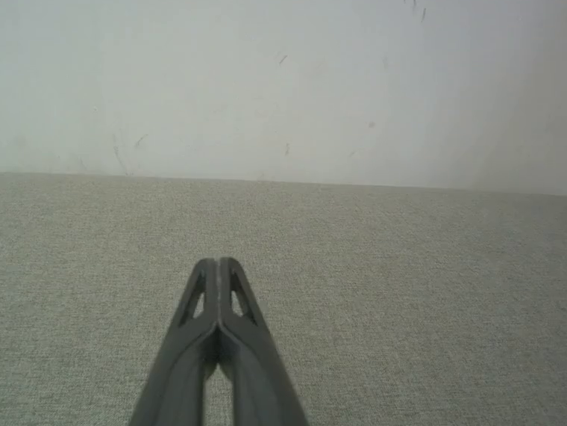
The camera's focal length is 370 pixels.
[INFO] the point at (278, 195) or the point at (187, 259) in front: The point at (187, 259).
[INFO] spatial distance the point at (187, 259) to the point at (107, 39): 14.0 inches.
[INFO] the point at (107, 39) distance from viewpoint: 18.2 inches.
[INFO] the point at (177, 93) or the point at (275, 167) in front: The point at (177, 93).
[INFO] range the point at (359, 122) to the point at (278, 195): 9.6 inches.
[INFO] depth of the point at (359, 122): 23.4 inches.
